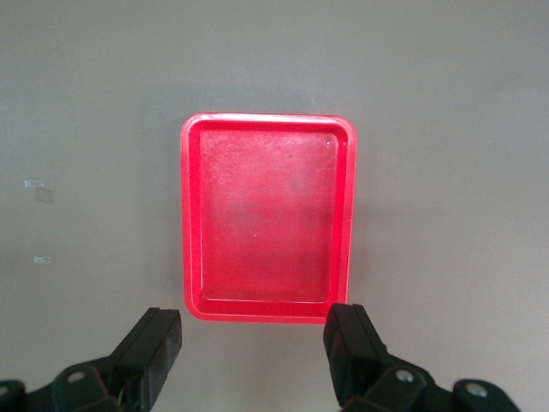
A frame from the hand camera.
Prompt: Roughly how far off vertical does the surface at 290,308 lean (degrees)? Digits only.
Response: 29

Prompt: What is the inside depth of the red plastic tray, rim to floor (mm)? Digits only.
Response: 26

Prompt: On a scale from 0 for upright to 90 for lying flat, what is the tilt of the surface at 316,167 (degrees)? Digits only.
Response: 90

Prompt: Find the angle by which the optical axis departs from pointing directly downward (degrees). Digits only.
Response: 10

